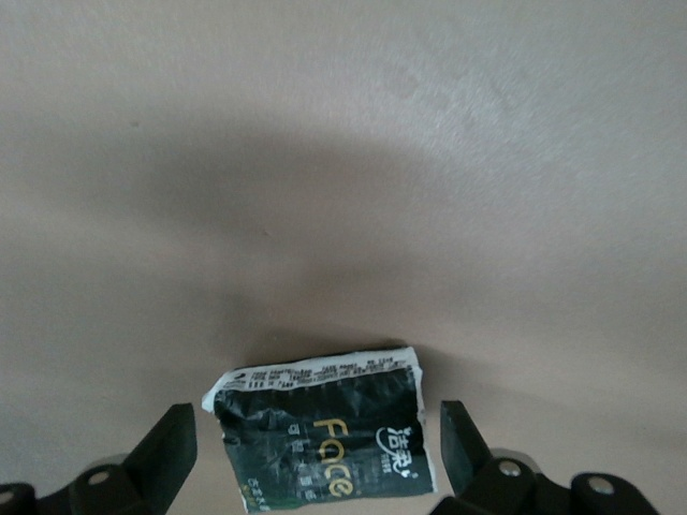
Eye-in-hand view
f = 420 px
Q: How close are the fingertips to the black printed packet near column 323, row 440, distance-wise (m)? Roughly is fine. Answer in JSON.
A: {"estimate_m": 0.02}
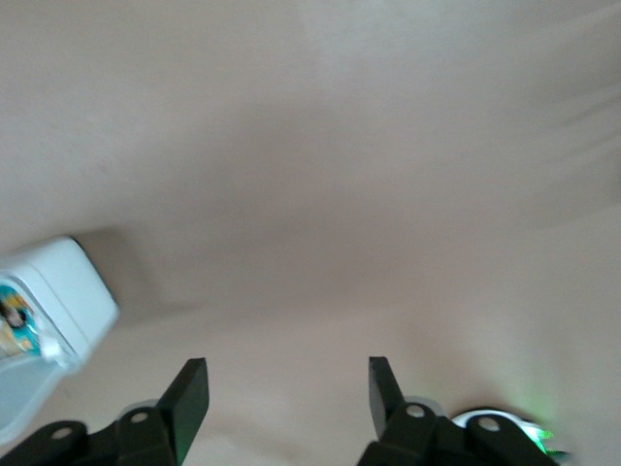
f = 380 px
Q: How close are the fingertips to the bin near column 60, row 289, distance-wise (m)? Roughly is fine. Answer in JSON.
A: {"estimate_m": 0.44}
